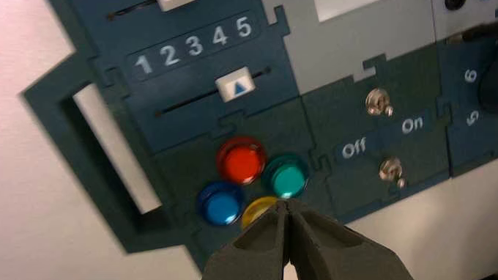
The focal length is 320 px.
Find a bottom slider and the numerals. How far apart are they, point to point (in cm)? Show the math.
Bottom slider: pixel (235, 87), depth ≈ 17.5 cm
Numerals: pixel (195, 45), depth ≈ 17.7 cm
Gap across the image ≈ 3.3 cm
Depth gap = 17.7 - 17.5 = 0.2 cm
Distance = √(gap across the image² + depth gap²) = √(3.3² + 0.2²) = 3.3 cm
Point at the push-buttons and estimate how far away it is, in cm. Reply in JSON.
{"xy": [242, 161], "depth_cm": 19.7}
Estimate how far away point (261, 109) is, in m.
0.20
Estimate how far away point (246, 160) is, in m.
0.20
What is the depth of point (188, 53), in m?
0.18
